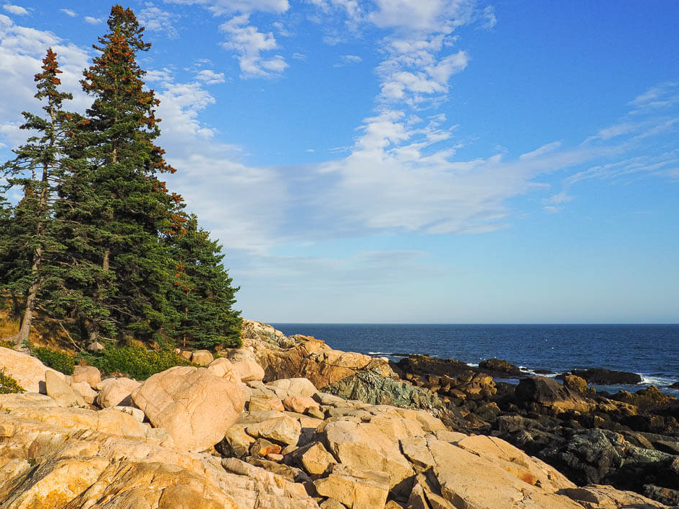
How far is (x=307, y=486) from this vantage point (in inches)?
426

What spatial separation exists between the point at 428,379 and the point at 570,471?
22.9 meters

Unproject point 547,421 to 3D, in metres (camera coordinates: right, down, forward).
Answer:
(12.18, 9.80, 24.78)

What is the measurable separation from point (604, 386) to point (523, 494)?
130ft

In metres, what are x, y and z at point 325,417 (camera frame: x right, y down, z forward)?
(-0.60, 6.79, 17.62)

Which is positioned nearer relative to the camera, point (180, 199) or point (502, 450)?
point (502, 450)

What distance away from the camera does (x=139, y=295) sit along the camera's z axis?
26.8m

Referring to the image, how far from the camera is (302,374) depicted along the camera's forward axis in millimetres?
29326

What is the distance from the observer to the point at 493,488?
451 inches

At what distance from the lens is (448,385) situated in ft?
118

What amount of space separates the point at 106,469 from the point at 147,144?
24420 mm

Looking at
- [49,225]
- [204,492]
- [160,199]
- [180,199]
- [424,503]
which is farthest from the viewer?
[180,199]

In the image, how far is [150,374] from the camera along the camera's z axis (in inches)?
825

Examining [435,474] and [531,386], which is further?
[531,386]

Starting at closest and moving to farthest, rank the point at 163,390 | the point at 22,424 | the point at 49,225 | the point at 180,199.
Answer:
the point at 22,424
the point at 163,390
the point at 49,225
the point at 180,199

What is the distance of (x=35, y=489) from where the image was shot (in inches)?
275

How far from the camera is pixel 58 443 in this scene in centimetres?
894

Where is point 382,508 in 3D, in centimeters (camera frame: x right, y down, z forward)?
(108, 635, 1058)

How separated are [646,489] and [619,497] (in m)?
3.14

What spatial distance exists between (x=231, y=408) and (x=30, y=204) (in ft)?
52.6

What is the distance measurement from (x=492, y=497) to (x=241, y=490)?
21.3 feet

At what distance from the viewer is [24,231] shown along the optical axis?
2181 cm

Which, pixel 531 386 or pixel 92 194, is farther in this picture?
pixel 531 386
